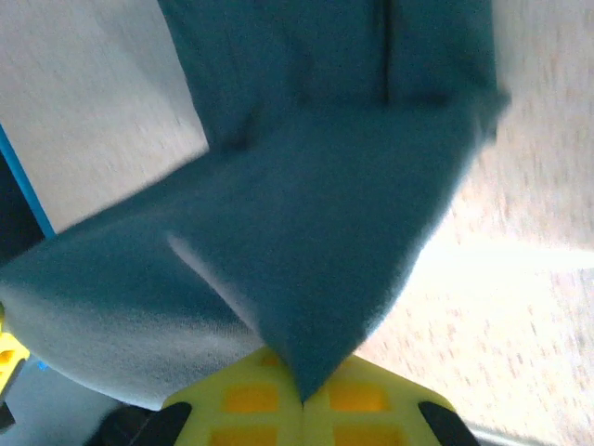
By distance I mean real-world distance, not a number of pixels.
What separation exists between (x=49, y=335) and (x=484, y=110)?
0.807 feet

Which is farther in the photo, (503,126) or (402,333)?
(402,333)

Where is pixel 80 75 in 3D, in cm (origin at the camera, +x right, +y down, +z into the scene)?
(-23.7, -16.4, 39.1)

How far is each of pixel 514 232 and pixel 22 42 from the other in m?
0.546

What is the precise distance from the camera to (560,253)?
0.712ft

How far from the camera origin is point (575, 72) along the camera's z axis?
18.0 cm

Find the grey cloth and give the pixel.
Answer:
[343,269]

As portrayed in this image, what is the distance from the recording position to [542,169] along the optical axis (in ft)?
0.670

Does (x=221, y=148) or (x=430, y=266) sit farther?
(x=221, y=148)

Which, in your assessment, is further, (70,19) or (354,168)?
(70,19)

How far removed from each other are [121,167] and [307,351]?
40.9 centimetres

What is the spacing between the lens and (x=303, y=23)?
23.3 centimetres

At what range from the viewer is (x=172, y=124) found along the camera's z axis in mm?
346

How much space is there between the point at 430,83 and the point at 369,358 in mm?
243

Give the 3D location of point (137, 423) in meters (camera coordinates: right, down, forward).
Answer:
(-0.205, 0.250, 0.459)

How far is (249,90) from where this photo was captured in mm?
274

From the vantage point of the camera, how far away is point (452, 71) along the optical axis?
0.202 metres

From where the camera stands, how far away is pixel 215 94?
0.966 ft
